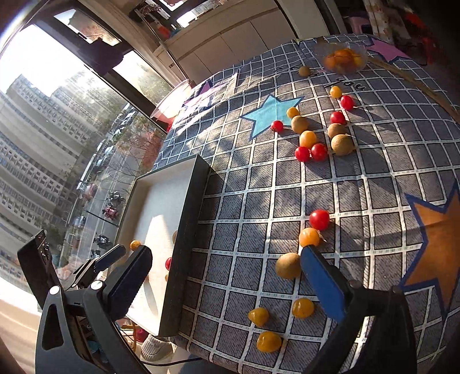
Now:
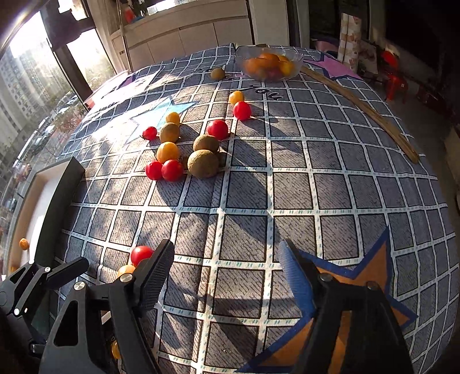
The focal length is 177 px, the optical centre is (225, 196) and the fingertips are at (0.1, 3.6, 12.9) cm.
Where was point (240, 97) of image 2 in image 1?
[339, 90]
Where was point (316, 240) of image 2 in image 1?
[420, 189]
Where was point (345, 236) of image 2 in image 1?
[434, 186]
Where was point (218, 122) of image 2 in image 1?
[338, 113]
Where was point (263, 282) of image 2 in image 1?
[399, 220]
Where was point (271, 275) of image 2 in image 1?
[403, 215]
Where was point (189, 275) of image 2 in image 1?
[357, 224]
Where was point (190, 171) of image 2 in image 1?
[336, 151]
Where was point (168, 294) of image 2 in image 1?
[342, 243]
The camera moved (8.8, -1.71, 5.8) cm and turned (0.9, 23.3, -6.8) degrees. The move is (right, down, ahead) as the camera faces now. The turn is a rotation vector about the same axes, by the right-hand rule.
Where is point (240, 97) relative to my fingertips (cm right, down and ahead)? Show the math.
Same point in image 1: (339, 90)
Lens distortion: too large to triangulate
Depth by eye ~ 21.2 cm
Right of the camera ~ 2.0 cm
Down from the camera ~ -13.5 cm
Offset = (right, down, depth) - fingertips = (2.0, -13.5, 21.2) - (0.1, 3.6, 12.9) = (1.9, -17.1, 8.3) cm
Between the fingers? no
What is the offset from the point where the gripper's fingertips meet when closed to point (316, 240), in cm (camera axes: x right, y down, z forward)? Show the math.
Same point in image 1: (420, 189)
Lens distortion: large, but it has little effect on this depth
Without the rotation = (420, 189) rotated by (-0.9, -23.3, 6.8) degrees = (305, 207)
Shift in y = 207 - 240 = -33 px
Pixels from centre = 207 - 196 = 11 px
Depth = (focal length * move down - pixels from centre * move ahead) / shift = (177 * (-1.71) - 11 * 5.8) / (-33) = (-302.67 - 63.8) / (-33) = -366.47 / (-33) = 11.1 cm
Right of the camera ~ 6.5 cm
Down from the camera ~ 3.1 cm
Offset = (right, down, depth) - fingertips = (6.5, 3.1, 11.1) - (0.1, 3.6, 12.9) = (6.4, -0.5, -1.8) cm
Between the fingers? no
